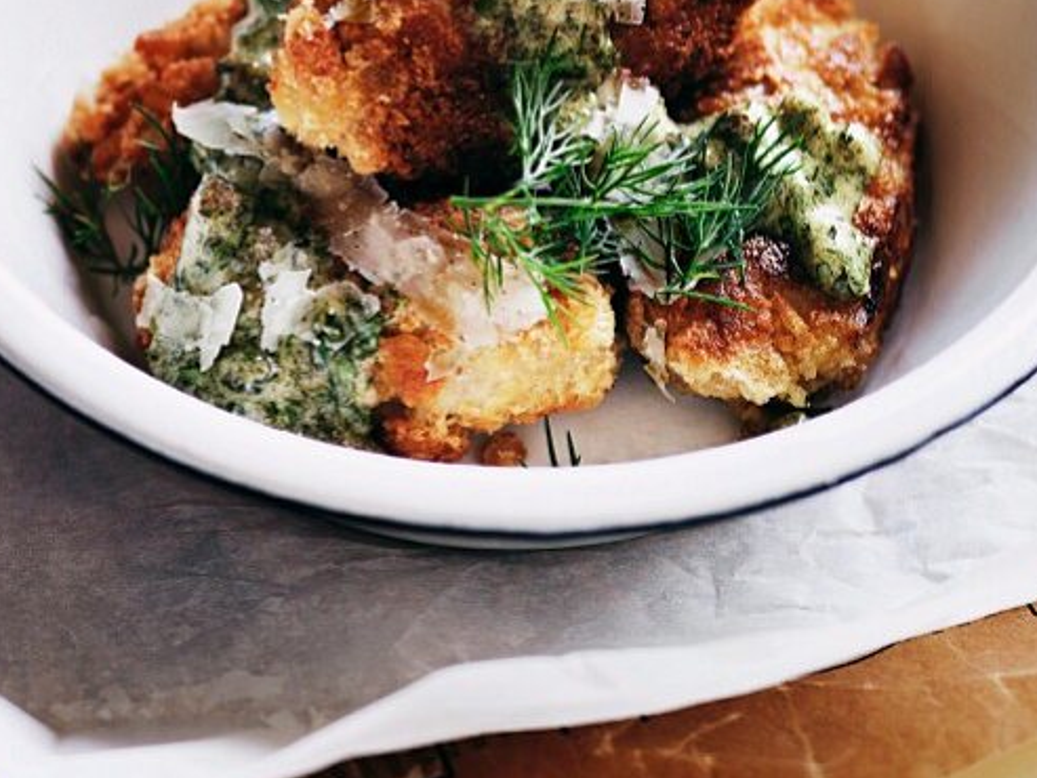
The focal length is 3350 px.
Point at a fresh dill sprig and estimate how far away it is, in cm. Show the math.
Location: (621, 192)
Endpoints: (455, 202), (783, 179)
Apparent size = √((783 − 455)² + (202 − 179)²) = 329 px
Real size ≈ 4.5 cm
Distance = focal length × real size ÷ apparent size = 3350 × 4.5 ÷ 329 = 45.8 cm
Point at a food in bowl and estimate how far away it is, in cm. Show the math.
Location: (503, 152)
Endpoints: (51, 186), (913, 123)
Apparent size = √((913 − 51)² + (186 − 123)²) = 864 px
Real size ≈ 11.9 cm
Distance = focal length × real size ÷ apparent size = 3350 × 11.9 ÷ 864 = 46.1 cm
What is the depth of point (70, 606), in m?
0.46
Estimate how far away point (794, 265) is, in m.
0.47
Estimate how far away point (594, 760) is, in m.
0.45
